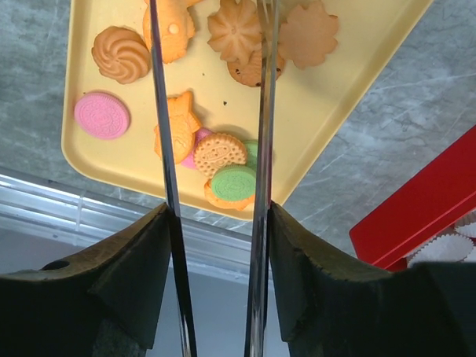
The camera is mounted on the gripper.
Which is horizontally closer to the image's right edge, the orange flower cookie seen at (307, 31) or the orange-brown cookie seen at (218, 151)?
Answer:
the orange flower cookie
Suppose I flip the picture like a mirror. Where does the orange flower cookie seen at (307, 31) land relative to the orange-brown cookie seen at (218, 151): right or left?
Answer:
left
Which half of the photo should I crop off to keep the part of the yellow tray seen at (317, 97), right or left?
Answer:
left
